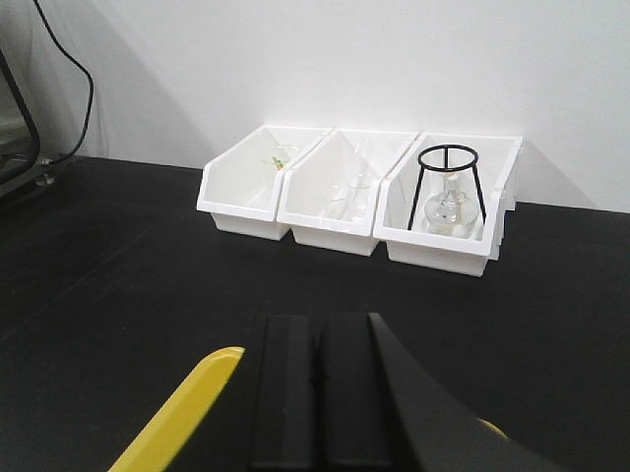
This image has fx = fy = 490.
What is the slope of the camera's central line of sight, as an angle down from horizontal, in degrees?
33°.
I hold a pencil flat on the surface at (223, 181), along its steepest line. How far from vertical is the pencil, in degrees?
10°.
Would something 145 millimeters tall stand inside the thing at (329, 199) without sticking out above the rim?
No.
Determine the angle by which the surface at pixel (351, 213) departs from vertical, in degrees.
87°.
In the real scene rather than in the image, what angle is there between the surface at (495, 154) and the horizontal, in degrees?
55°.
